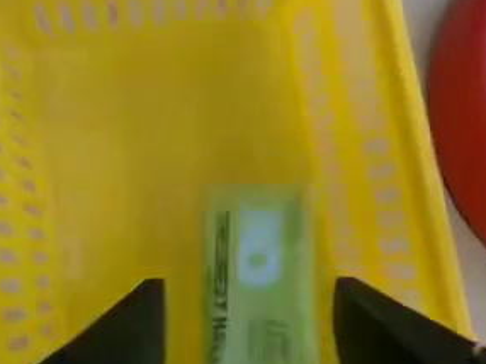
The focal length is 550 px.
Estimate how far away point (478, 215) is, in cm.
19.0
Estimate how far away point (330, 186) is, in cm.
17.7
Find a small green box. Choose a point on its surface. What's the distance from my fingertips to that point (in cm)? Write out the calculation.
Where the fingertips would meet: at (261, 311), depth: about 10.9 cm
Small green box: at (259, 290), depth: about 16.1 cm
Ahead = object depth - fingertip depth = 16.1 - 10.9 = 5.2 cm
Right of the fingertips: about 0.4 cm
Down from the fingertips: about 0.3 cm
Straight-line distance = sqrt(ahead^2 + right^2 + down^2) = sqrt(5.2^2 + 0.4^2 + 0.3^2) = 5.2 cm
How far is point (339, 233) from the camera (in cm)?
17.6
